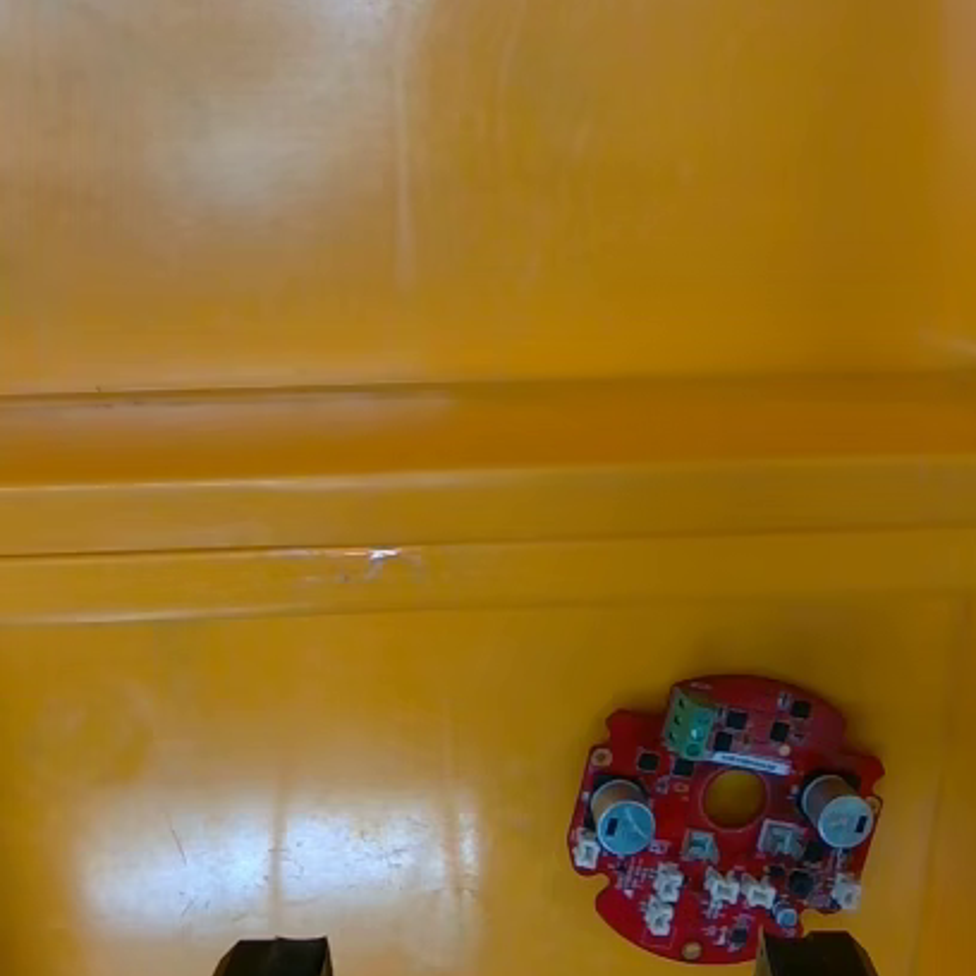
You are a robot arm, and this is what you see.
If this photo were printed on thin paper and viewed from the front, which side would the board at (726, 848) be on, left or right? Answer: right
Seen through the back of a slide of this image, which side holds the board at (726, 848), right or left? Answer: left
